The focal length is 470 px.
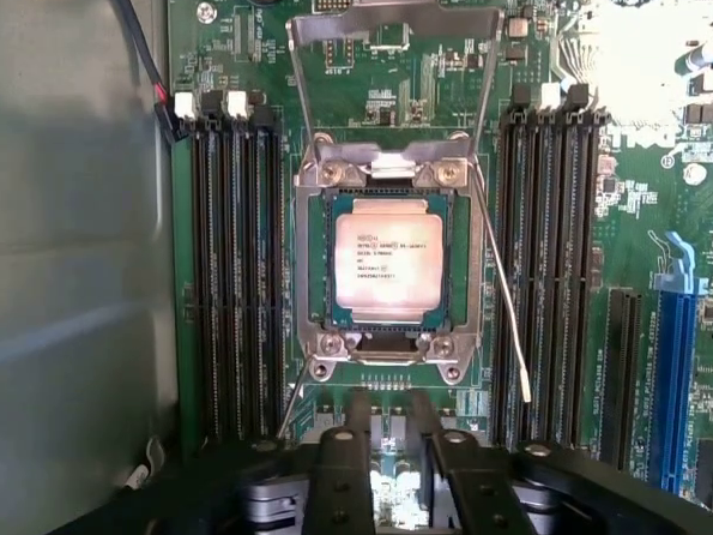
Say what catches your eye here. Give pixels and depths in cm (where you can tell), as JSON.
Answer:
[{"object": "thin wire lever", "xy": [508, 304]}, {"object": "cpu", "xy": [390, 264], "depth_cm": 19.0}, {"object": "load plate", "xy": [394, 26]}]

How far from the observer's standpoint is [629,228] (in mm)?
192

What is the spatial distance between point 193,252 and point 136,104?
61mm

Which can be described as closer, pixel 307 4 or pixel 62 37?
pixel 62 37

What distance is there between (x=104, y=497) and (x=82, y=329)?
0.210 feet

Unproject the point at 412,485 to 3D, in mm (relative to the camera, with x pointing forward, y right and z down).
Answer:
(206, 25, 96)

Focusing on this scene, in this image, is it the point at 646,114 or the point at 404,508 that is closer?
the point at 646,114

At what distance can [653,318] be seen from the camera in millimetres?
195

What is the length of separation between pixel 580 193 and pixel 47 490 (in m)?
0.21

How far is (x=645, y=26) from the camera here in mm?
185

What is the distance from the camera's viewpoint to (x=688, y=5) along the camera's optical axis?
18.3 centimetres

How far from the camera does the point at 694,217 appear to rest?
191mm

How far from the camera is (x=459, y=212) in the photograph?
0.19 metres

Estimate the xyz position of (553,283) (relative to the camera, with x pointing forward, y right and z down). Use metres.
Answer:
(0.193, 0.080, 0.007)

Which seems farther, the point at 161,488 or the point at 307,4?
the point at 307,4

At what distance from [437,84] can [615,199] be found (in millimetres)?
86

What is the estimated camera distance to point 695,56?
185mm

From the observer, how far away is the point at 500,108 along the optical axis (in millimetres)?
190
